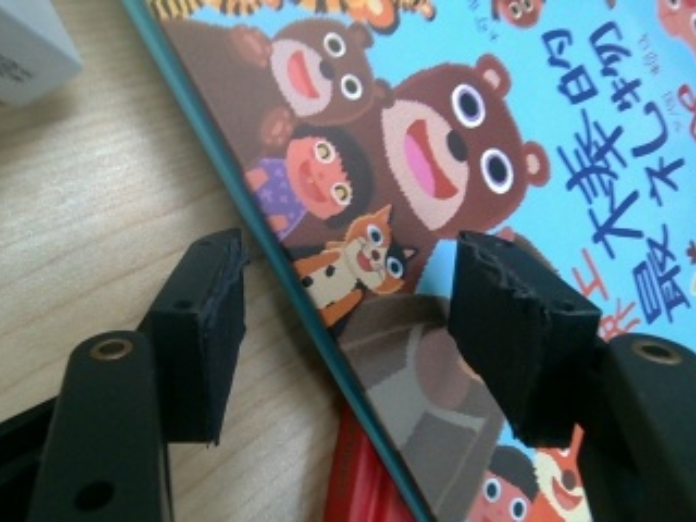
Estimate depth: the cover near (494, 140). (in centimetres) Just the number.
14.0
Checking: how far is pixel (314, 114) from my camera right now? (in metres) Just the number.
0.105
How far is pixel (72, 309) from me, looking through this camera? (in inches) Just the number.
3.5
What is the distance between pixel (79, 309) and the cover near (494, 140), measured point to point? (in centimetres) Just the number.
11.7
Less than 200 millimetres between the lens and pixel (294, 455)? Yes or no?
Yes
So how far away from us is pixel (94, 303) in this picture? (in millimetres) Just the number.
92
